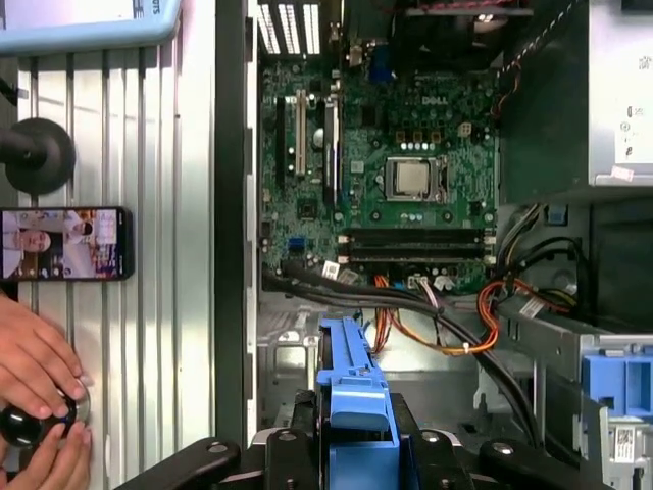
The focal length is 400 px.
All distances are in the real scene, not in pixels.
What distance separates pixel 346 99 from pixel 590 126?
8.96 inches

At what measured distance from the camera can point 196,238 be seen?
0.438 metres

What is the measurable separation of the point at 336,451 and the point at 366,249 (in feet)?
0.992

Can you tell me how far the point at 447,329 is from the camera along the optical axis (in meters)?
0.361

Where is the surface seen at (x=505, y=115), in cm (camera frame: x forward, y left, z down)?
(41.6, -18.5, -13.9)

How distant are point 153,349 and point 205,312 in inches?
2.79

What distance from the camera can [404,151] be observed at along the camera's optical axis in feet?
1.372

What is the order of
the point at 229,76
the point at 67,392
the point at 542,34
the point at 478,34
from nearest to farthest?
the point at 229,76
the point at 478,34
the point at 542,34
the point at 67,392

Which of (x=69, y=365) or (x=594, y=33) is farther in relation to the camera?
(x=69, y=365)

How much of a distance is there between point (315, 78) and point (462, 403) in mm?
383

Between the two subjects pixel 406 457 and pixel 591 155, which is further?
pixel 591 155

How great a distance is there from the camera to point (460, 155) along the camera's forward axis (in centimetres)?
42.0

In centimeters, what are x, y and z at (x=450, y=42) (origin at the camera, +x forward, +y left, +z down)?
(32.1, -9.9, -16.6)

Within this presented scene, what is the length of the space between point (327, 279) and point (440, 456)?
0.254 metres

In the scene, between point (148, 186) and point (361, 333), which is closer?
point (361, 333)

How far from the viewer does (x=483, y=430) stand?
43.3 centimetres

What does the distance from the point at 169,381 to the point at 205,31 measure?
1.263 ft

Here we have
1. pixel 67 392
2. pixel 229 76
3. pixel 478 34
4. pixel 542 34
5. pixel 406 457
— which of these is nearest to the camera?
pixel 406 457

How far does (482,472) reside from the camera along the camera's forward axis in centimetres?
10.6

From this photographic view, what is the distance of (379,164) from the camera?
1.376 feet

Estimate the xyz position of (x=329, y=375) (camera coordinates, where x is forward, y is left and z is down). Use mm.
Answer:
(155, -1, 48)

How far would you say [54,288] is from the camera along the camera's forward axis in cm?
44.0

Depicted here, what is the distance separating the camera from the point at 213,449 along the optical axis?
0.104m
